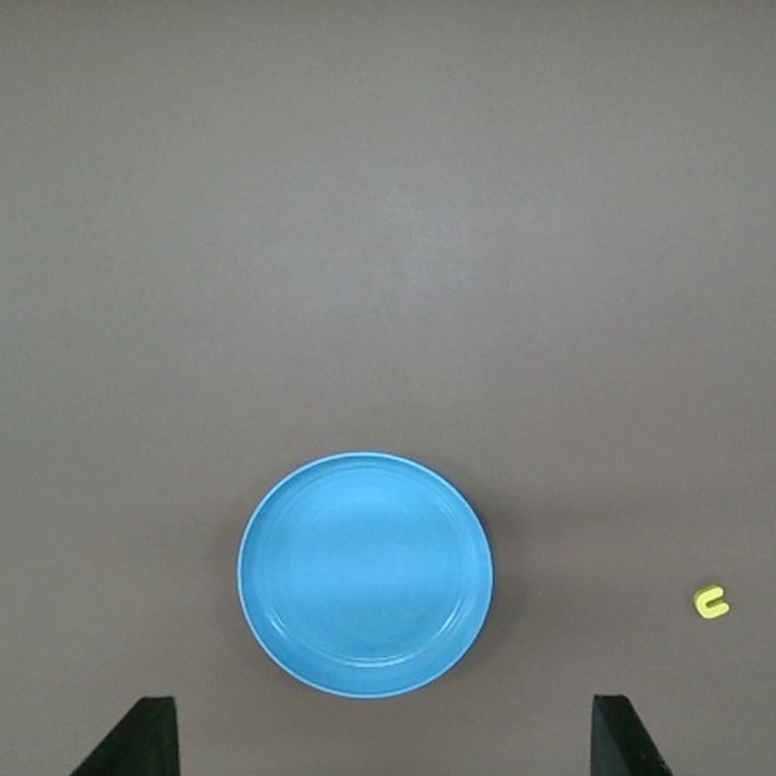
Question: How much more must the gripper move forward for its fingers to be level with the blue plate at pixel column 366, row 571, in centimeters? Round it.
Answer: About 40 centimeters

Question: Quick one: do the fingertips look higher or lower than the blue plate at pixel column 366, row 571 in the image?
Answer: Lower

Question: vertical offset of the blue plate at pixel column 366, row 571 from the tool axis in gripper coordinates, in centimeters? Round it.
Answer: Down by 7 centimeters

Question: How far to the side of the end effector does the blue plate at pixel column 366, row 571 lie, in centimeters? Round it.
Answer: Left by 4 centimeters

